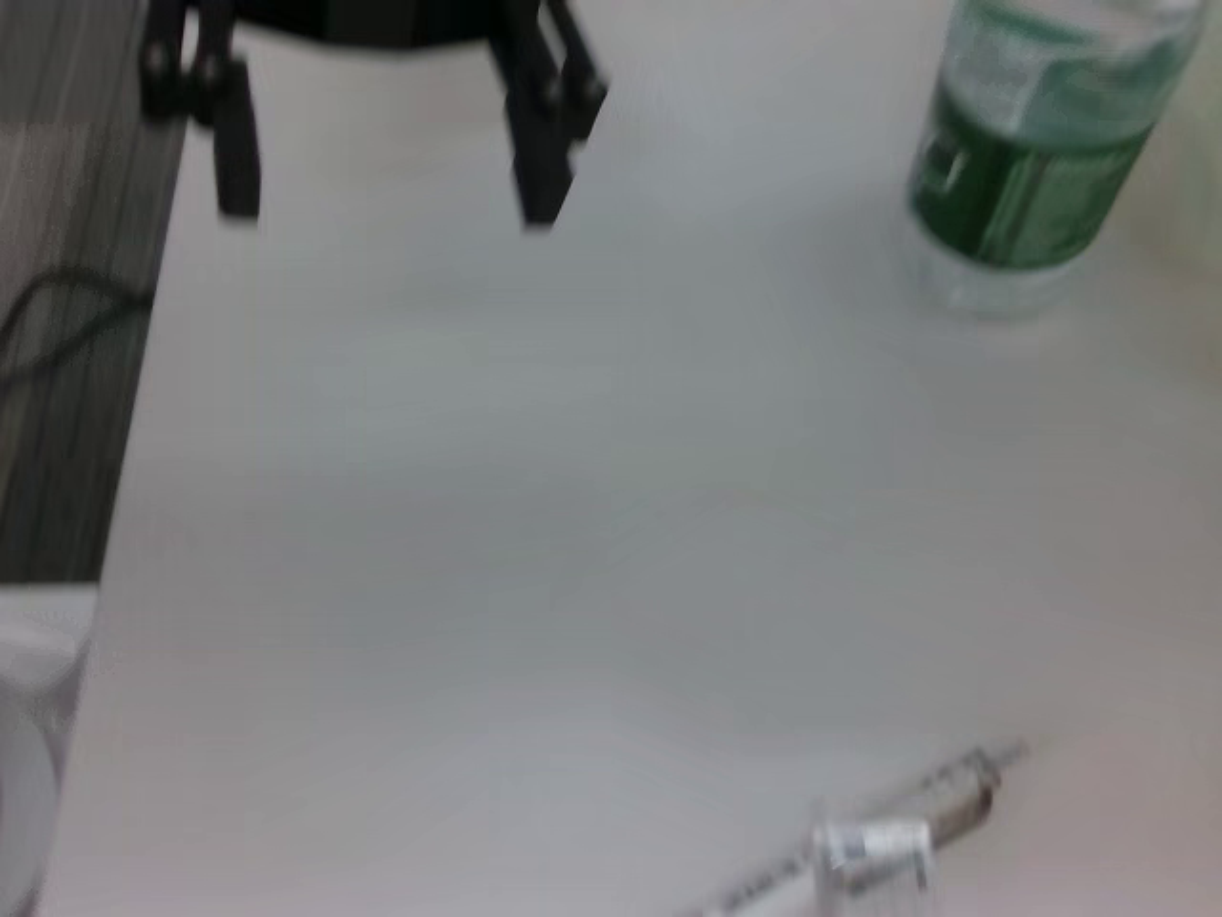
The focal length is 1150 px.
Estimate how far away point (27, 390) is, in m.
1.20
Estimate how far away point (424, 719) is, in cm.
31.0
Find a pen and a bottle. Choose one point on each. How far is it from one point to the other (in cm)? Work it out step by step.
Pen: pixel (959, 797), depth ≈ 29.0 cm
Bottle: pixel (1032, 153), depth ≈ 30.7 cm
Difference across the image ≈ 16.6 cm
Depth difference = 30.7 - 29.0 = 1.7 cm
Straight-line distance = √(difference across the image² + depth difference²) = √(16.6² + 1.7²) = 16.7 cm
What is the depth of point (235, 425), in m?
0.36
